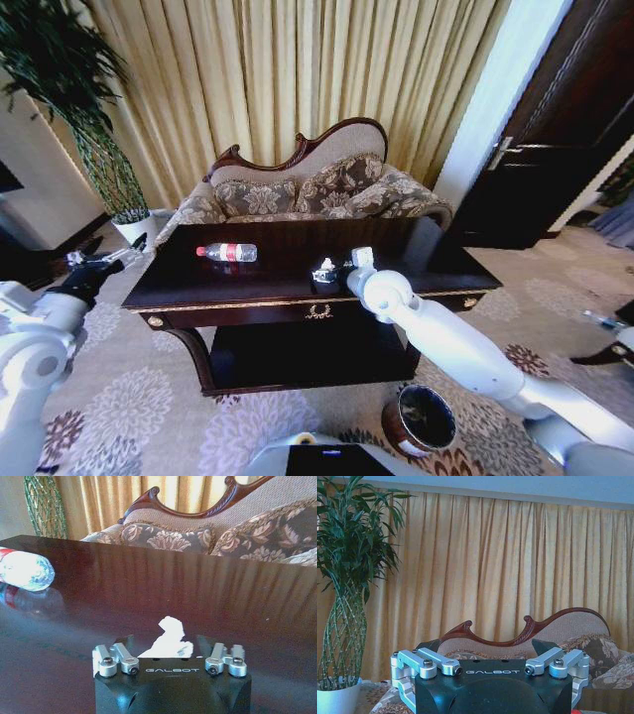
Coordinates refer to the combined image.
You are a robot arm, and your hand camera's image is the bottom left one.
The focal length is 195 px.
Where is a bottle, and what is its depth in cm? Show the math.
Pixel: (25, 570)
Edge pixels: (22, 588), (29, 552)
Apparent size = sqrt((29 - 22)^2 + (588 - 552)^2) = 37 px
Physical size: about 6.3 cm
Distance = focal length * physical size / apparent size = 195 * 6.3 / 37 = 33.2 cm
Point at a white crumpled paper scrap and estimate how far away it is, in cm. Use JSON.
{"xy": [168, 636], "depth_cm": 24.1}
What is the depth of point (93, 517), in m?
2.39
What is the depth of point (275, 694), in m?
0.19
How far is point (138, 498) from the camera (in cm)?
163.0
